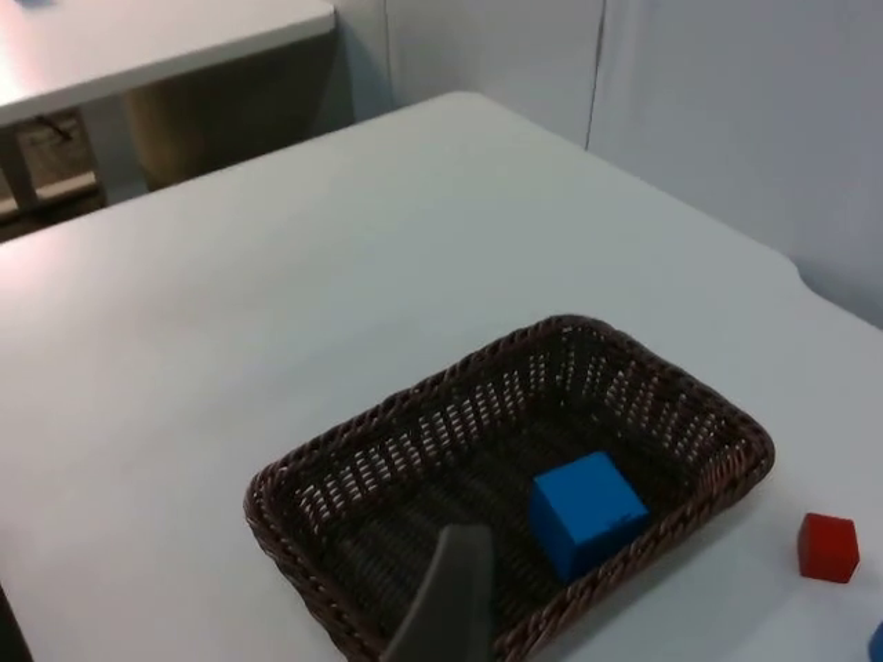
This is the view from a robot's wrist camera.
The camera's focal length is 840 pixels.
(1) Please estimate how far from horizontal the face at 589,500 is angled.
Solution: approx. 3°
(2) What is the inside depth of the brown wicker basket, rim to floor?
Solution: approx. 6cm
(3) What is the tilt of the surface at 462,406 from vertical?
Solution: approx. 20°
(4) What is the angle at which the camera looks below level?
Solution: approx. 40°
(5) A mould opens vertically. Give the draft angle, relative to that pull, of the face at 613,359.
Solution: approx. 19°
